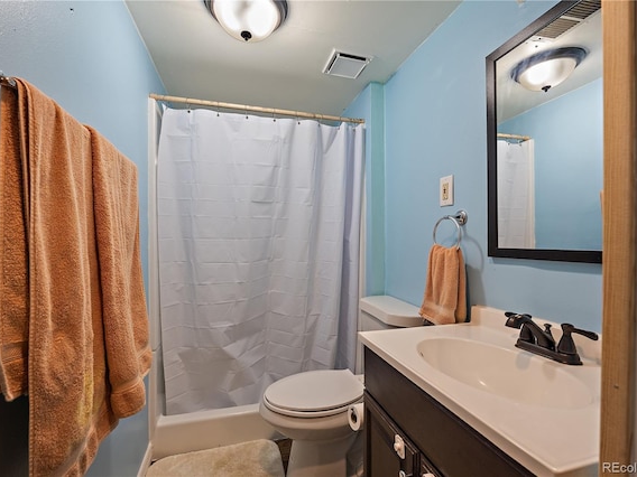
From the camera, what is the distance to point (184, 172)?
1.56m

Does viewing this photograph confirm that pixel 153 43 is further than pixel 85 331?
Yes

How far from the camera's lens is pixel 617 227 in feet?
0.86

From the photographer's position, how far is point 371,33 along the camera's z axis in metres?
1.31

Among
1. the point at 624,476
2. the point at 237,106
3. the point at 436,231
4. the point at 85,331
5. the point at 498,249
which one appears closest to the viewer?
the point at 624,476

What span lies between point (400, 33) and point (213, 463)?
2.37 metres

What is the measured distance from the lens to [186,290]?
156 cm

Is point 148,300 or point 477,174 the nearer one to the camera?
point 477,174

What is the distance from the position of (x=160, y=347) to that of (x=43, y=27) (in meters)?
1.44

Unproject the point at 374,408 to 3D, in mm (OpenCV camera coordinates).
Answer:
(180, 552, 900)

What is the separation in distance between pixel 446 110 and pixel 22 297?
149cm

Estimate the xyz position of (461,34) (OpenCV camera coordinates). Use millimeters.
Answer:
(600, -860, 1165)

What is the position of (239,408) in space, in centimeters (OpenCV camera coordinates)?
(-47, 101, 164)

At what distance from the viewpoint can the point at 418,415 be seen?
666 mm

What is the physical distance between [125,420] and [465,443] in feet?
4.14

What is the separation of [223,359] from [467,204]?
60.5 inches

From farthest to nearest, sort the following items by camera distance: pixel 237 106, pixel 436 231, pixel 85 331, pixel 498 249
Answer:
pixel 237 106 > pixel 436 231 > pixel 498 249 > pixel 85 331

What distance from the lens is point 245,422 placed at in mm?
1599

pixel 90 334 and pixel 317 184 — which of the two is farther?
pixel 317 184

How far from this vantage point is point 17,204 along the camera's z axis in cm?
47

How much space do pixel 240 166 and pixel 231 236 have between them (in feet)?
1.38

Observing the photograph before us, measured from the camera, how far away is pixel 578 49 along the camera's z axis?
783mm

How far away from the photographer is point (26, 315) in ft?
1.55
